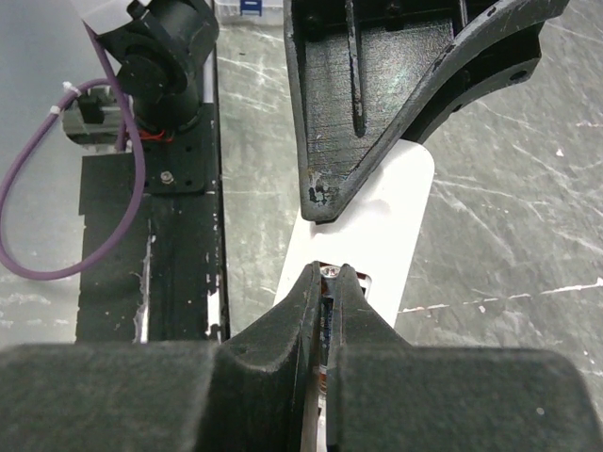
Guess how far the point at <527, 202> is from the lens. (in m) 0.470 meters
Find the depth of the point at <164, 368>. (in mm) 34 millimeters
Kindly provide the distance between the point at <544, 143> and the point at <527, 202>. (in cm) 10.4 centimeters
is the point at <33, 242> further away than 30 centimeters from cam yes
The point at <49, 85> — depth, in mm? 463 millimeters
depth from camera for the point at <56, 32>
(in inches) 19.4 inches
